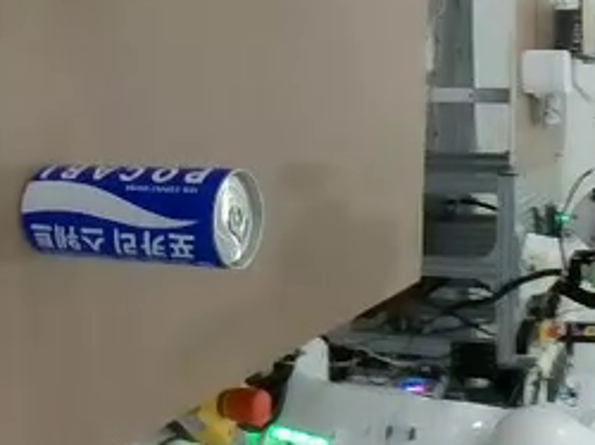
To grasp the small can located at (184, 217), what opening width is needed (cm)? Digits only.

4.9

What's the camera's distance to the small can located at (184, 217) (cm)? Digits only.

42.5

